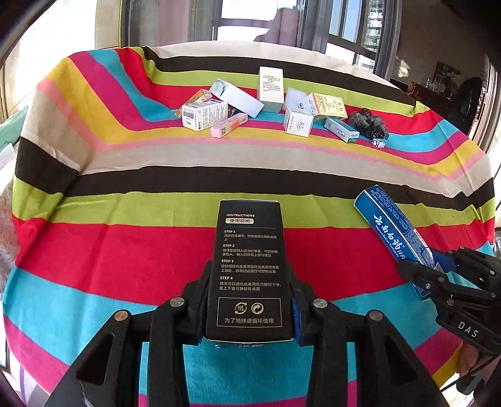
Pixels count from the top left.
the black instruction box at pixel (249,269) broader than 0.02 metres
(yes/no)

Yes.

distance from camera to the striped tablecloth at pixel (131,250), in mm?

Looks like 128 millimetres.

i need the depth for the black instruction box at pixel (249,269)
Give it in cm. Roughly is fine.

About 9 centimetres.

